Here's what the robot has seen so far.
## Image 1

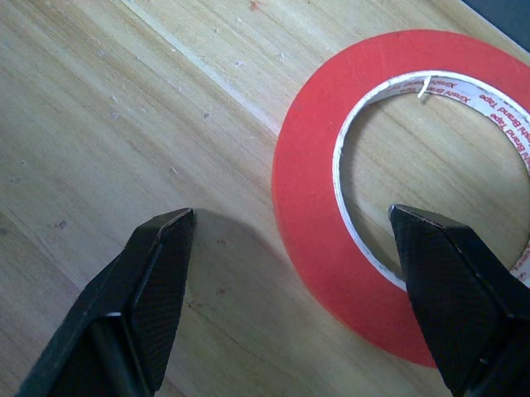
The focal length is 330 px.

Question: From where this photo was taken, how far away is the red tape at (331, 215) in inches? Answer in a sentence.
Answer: I'd say 3.9 inches.

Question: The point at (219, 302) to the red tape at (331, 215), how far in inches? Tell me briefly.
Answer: Straight line: 1.7 inches.

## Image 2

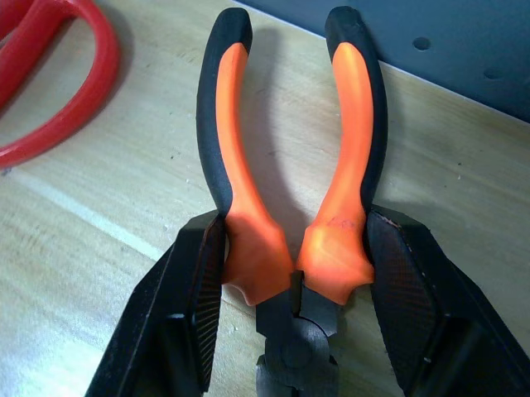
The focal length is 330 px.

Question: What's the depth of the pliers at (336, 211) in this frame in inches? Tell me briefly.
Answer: 3.5 inches.

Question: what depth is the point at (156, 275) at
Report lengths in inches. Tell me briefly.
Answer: Approximately 2.7 inches.

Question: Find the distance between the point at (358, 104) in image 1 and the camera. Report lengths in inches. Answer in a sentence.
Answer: Its depth is about 4.4 inches.

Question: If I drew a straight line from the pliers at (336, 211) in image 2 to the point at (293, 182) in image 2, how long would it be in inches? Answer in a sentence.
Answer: That's roughly 1.1 inches.

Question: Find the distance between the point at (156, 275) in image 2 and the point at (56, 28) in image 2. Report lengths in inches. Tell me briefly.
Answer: Best guess: 5.1 inches.

